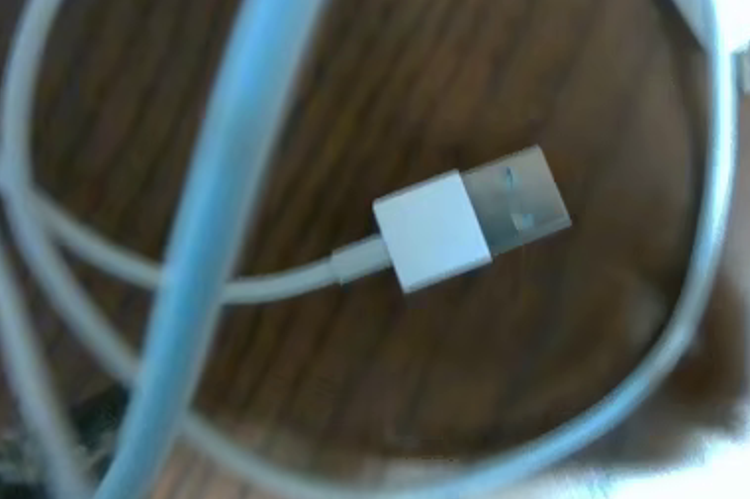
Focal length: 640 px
1. Gripper vs the white USB plug near x=473, y=212 in the camera picture: move up or move down to point straight at it?
A) down
B) up
B
2. Please report the left/right offset of the white USB plug near x=473, y=212 from the gripper. Answer in centimetres.
Right by 0.3cm
3. Approach-axis distance from fingertips to the white USB plug near x=473, y=212, please.
A) 5.2cm
B) 1.4cm
C) 10.0cm
D) 2.7cm
B
